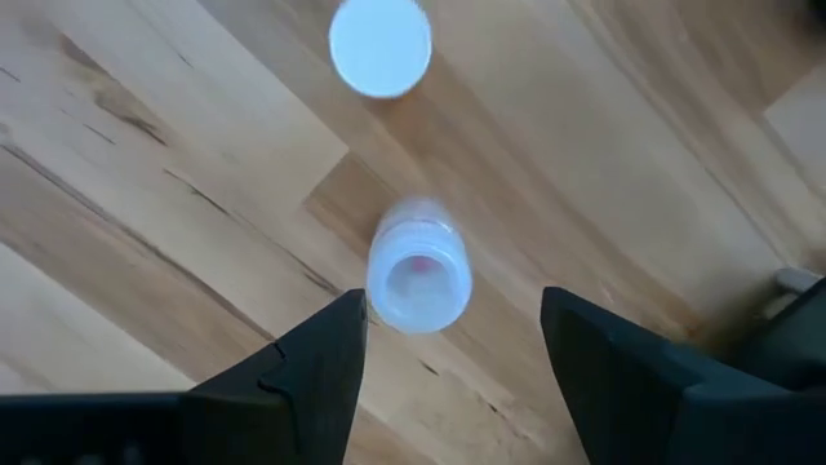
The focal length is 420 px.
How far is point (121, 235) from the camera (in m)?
0.18
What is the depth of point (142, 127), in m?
0.16
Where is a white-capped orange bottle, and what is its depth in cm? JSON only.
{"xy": [381, 45], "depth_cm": 10.5}
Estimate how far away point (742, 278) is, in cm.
19.7
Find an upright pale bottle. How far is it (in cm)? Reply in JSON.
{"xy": [416, 277], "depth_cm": 12.4}
